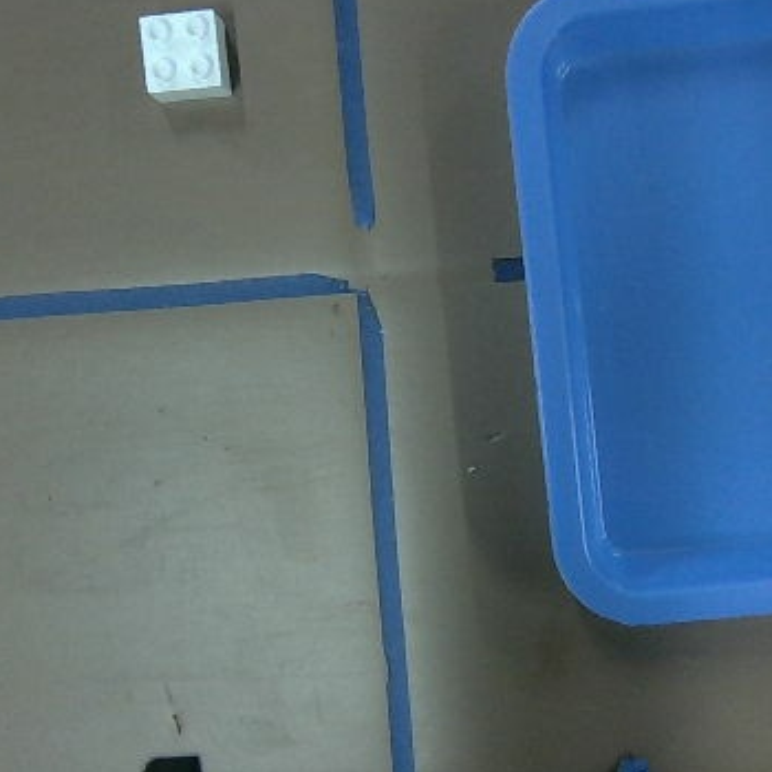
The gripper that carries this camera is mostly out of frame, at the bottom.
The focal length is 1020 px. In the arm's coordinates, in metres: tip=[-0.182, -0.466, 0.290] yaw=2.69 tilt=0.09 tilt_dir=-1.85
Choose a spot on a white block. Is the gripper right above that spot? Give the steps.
White block: at (184, 43)
Spot straight below the gripper: (486, 507)
Gap right in the picture ≈ -0.123 m
Gap up in the picture ≈ 0.203 m
Picture right, in the arm's axes = (cos(yaw), sin(yaw)) = (cos(2.69), sin(2.69)) = (-0.900, 0.436)
Picture up, in the arm's axes = (-sin(yaw), cos(yaw)) = (-0.436, -0.900)
Move = gap right × picture right + gap up × picture up = -0.123 × (-0.900, 0.436) + 0.203 × (-0.436, -0.900) = (0.022, -0.236) m
Target = tip + move = (-0.182, -0.466) + (0.022, -0.236) = (-0.160, -0.702) m
Distance to move = √(0.022² + (-0.236)²) = 0.237 m
Lined up (within 0.02 m)? 0.237 ≥ 0.02, so no
